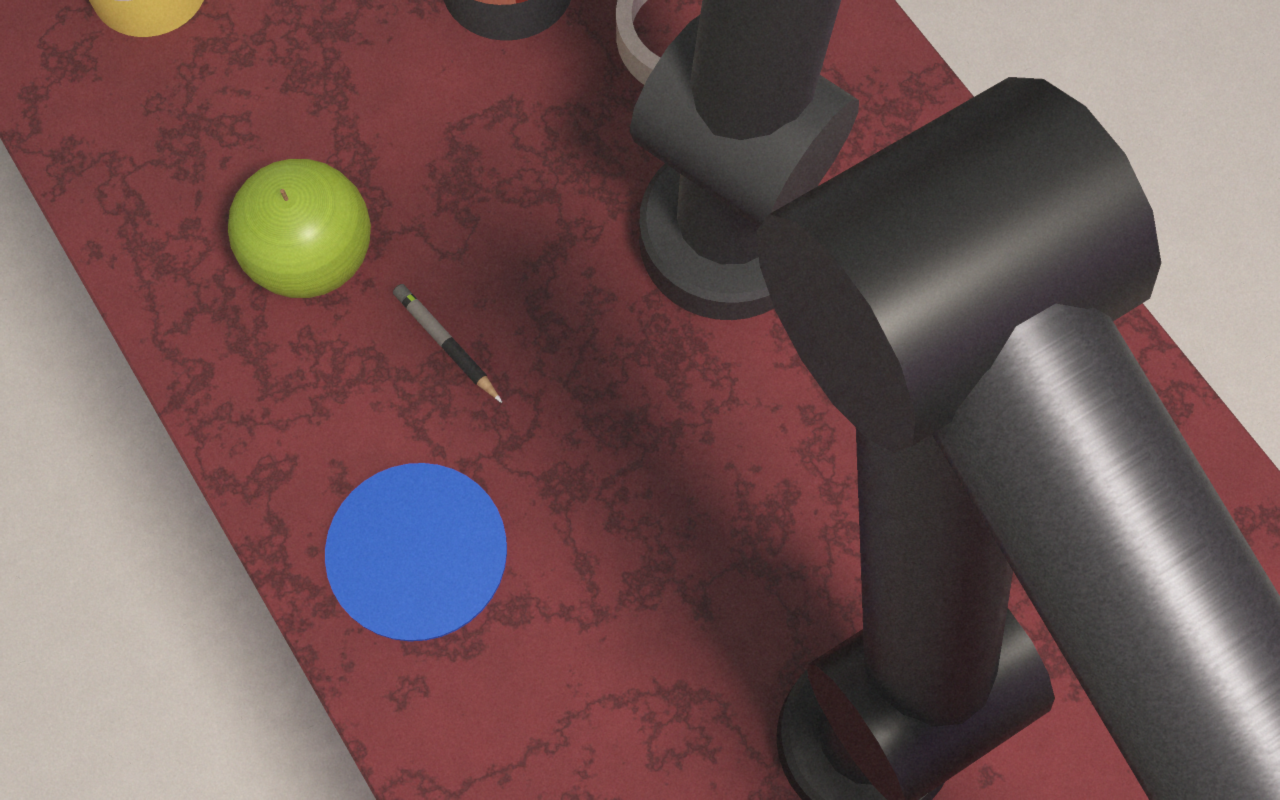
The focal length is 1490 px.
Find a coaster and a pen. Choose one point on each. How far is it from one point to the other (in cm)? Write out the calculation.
Coaster: at (416, 552), depth ≈ 84.7 cm
Pen: at (444, 339), depth ≈ 88.5 cm
Gap in the image plane ≈ 12.3 cm
Depth gap = 88.5 - 84.7 = 3.8 cm
Distance = √(gap in the image plane² + depth gap²) = √(12.3² + 3.8²) = 12.9 cm
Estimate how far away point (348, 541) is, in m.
0.85
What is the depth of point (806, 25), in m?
0.66
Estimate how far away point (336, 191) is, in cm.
85.2
